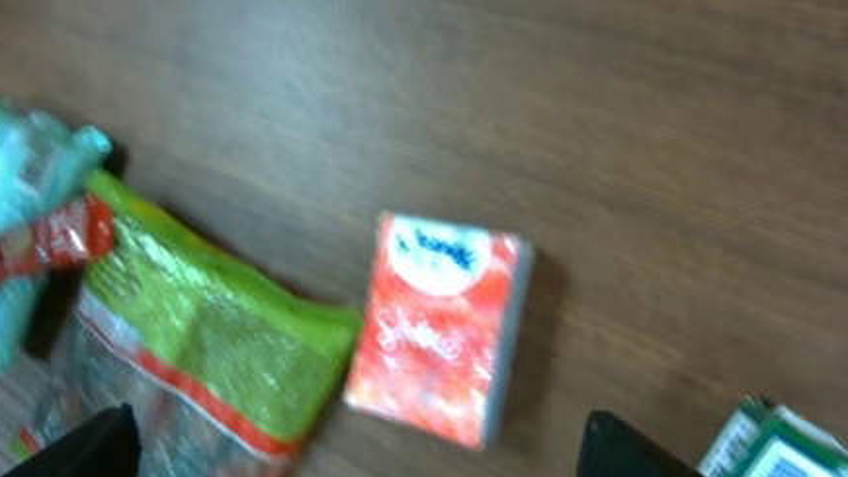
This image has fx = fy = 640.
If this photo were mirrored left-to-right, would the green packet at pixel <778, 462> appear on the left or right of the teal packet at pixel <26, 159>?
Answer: left
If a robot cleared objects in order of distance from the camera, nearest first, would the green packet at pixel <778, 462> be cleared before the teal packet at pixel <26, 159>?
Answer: yes
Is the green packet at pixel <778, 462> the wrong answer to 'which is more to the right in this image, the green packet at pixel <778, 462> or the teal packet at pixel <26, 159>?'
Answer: no
